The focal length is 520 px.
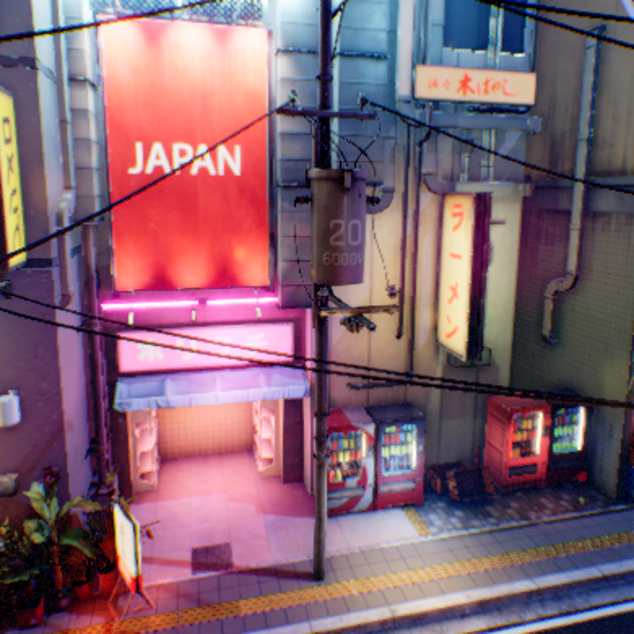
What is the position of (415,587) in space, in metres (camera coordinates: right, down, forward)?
(1.75, 4.75, 9.56)

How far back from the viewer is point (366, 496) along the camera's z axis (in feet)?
38.1

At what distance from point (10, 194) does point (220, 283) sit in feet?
13.4

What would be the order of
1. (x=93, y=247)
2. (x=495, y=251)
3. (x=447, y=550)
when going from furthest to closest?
(x=495, y=251) → (x=447, y=550) → (x=93, y=247)

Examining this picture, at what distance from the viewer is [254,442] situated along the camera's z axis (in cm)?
1444

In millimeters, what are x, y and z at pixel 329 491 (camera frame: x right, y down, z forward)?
(265, 3694, 11417)

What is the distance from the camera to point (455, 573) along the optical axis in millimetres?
9898

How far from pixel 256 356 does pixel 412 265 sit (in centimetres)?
402

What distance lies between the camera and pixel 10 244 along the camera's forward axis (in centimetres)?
737

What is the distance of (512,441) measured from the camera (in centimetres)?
1275

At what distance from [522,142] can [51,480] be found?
1147cm

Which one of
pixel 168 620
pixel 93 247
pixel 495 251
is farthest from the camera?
pixel 495 251

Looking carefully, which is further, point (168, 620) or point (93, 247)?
point (93, 247)

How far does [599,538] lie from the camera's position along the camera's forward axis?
35.6ft

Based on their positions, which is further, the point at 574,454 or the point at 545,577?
the point at 574,454

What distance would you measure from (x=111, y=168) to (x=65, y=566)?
22.6ft

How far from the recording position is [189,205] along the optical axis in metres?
9.99

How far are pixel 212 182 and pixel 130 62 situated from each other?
8.35 ft

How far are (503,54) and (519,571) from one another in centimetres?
1050

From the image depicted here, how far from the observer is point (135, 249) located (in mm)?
9957

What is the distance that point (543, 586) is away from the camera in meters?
9.62

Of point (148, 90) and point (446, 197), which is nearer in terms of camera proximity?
point (148, 90)

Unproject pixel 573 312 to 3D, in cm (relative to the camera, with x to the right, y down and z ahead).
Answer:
(643, -14, 1302)
